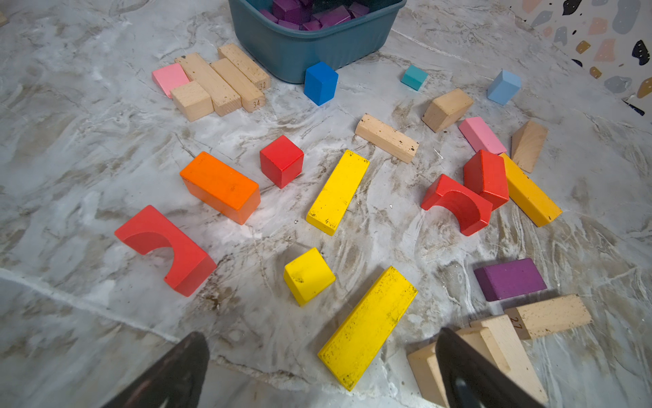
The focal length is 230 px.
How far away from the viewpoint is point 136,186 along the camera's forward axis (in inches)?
7.83

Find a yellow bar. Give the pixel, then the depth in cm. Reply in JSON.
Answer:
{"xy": [368, 327], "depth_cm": 16.8}

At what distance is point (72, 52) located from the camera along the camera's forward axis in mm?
253

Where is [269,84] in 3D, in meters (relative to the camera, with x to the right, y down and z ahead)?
(-0.065, -0.144, 0.278)

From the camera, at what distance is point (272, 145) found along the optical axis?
20.8cm

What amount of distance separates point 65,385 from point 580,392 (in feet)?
1.232

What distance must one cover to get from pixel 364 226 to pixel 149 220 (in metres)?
0.173

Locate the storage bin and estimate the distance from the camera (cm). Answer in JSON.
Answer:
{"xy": [310, 48], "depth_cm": 25.5}

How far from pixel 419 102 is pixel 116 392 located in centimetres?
40.9

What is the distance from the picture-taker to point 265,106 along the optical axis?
271mm

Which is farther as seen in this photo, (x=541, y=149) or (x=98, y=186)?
(x=541, y=149)

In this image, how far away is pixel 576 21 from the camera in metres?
0.503

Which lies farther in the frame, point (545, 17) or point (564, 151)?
point (545, 17)

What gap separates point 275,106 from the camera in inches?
10.77

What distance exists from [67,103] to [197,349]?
0.284 metres

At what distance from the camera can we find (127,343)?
0.495 feet

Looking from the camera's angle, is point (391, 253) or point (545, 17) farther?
point (545, 17)

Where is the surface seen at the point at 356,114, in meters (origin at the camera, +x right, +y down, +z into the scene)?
(0.044, -0.114, 0.292)

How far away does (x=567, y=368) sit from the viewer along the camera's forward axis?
0.642 feet
